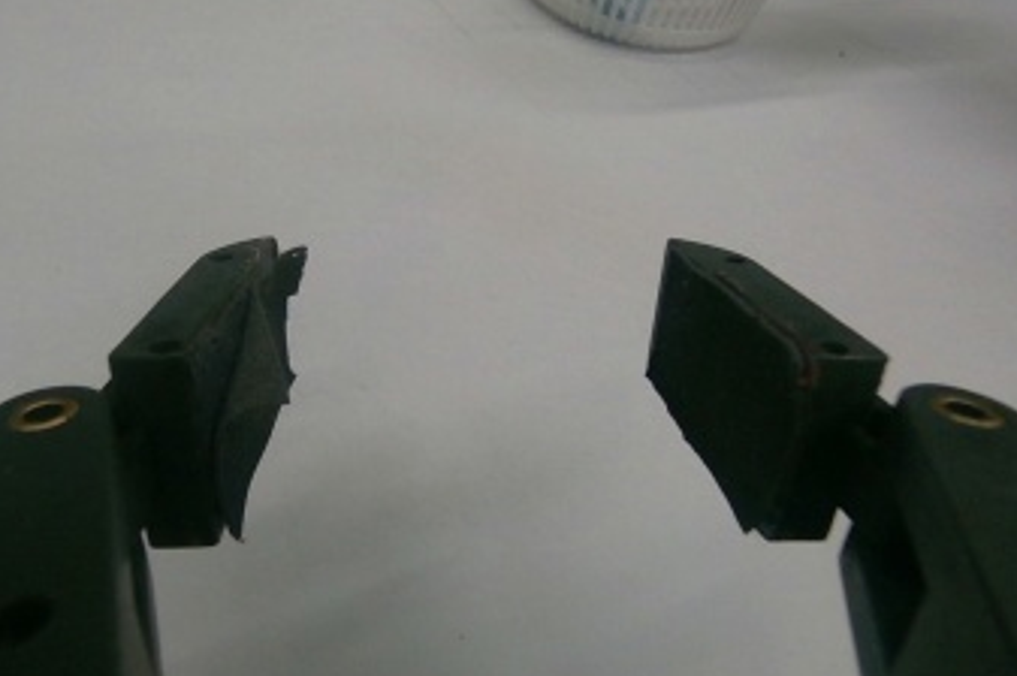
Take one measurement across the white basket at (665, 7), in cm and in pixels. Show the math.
Real span ~ 10.7 cm
Edges: (547, 7), (758, 7)
Apparent span = 758 - 547 = 211 px
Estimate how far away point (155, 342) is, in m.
0.075
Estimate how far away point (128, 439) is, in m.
0.075
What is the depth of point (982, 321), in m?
0.222
